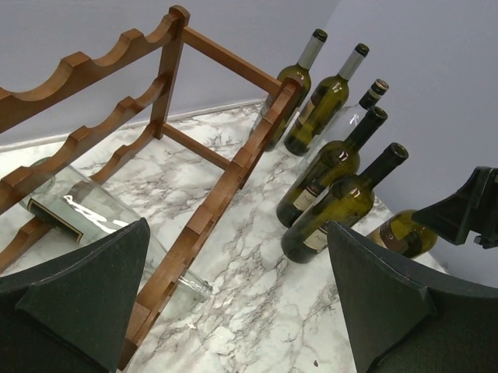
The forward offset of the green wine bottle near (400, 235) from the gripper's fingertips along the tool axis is 17 centimetres.
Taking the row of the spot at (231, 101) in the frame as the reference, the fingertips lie below it.
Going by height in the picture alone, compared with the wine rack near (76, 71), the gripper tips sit lower.
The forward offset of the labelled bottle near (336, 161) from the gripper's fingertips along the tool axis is 28 centimetres.
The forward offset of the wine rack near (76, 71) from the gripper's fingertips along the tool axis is 22 centimetres.
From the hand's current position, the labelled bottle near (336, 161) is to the right.
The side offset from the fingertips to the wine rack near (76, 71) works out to 18 centimetres left.
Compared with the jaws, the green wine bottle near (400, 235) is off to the right.
